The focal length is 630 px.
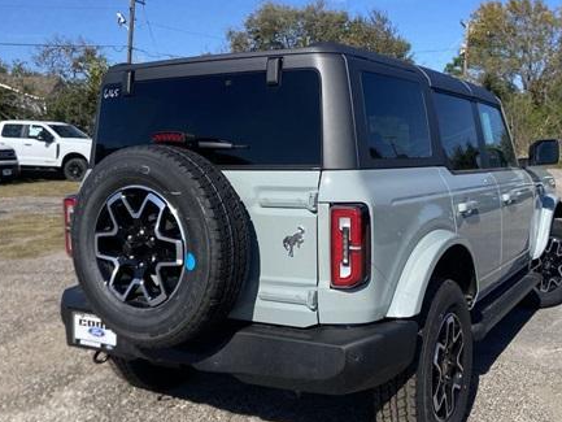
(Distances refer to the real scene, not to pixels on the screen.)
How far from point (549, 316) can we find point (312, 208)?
3.78 metres

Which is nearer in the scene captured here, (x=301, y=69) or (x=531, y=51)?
(x=301, y=69)

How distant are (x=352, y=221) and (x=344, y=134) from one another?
0.40m

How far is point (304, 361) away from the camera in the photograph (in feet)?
8.47

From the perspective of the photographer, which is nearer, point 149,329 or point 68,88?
point 149,329

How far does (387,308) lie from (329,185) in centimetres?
61

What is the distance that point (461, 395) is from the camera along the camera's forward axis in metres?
3.32

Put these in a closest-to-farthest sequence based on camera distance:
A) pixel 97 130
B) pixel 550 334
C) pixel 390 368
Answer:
1. pixel 390 368
2. pixel 97 130
3. pixel 550 334

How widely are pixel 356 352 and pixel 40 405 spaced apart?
2163 mm

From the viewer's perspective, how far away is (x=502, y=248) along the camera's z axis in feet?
14.1

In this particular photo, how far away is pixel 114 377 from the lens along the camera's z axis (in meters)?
4.15

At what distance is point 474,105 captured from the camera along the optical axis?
175 inches

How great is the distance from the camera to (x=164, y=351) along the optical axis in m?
2.86

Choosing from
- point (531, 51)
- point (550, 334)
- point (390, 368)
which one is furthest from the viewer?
point (531, 51)

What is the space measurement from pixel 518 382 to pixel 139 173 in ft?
9.16

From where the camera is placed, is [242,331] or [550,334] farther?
[550,334]

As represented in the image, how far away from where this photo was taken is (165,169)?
8.65 ft

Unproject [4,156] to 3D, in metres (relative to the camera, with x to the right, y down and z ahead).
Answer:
(-7.98, -1.57, 18.79)

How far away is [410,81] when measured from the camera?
11.3 feet

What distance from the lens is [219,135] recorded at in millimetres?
3049

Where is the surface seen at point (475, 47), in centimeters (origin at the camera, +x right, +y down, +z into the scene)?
(1467, -1232, 4719)

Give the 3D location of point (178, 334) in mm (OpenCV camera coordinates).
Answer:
(-420, 507, 2624)

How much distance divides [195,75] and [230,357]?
4.59ft
